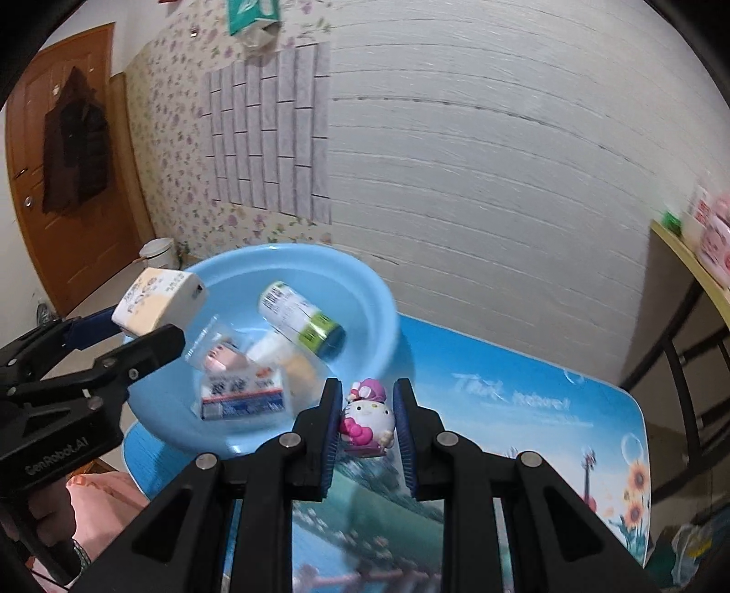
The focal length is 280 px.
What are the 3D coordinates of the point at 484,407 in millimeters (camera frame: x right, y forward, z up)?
(125, 264, -99)

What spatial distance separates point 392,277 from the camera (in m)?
0.878

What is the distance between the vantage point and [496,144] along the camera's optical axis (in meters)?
0.502

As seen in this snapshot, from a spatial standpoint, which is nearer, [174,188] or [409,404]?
[409,404]

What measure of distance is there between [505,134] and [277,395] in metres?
0.664

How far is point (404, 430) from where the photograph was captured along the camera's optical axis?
92 millimetres

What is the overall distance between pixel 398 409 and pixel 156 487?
0.258 m

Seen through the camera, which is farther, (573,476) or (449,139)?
(449,139)

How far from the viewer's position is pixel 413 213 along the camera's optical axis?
28.21 inches

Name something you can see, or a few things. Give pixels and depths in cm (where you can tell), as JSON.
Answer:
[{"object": "small white-and-pink cat figurine", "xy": [367, 422], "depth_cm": 10.3}, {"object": "red-and-blue printed packet", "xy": [244, 397], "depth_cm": 19.7}, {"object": "picture-printed table", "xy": [525, 411], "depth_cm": 25.7}, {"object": "green band", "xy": [301, 324]}]

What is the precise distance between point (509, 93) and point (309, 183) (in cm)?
63.6

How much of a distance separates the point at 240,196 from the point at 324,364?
97.7cm

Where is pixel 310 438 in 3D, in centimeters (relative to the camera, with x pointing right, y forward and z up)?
(-1.8, 8.2, -4.0)

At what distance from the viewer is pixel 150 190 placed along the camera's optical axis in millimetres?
1303

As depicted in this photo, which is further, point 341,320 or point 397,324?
point 341,320

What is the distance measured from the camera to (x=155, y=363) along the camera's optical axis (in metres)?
0.105

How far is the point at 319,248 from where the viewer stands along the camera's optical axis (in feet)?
1.022

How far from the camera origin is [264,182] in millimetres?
879
